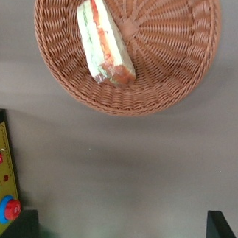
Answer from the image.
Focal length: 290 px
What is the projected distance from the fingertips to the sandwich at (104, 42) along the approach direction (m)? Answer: 0.275 m
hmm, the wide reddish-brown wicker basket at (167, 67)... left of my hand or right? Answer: right
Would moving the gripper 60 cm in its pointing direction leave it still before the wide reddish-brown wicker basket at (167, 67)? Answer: nope
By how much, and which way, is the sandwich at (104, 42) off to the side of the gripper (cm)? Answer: 4.7 cm to the left
